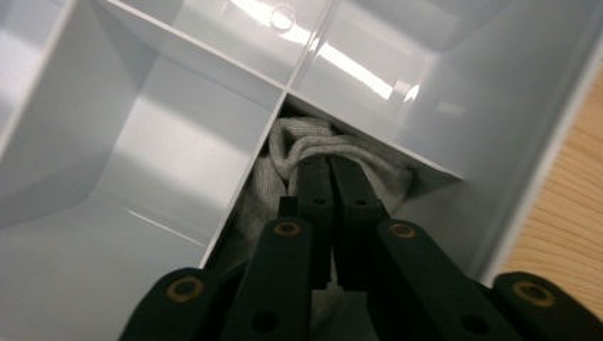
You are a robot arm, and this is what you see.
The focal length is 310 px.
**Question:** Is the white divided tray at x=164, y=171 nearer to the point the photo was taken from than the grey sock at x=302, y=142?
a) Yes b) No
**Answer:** b

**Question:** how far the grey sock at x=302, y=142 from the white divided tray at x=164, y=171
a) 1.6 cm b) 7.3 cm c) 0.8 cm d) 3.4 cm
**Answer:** b

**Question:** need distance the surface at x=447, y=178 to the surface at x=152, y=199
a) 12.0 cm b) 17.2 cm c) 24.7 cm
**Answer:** a

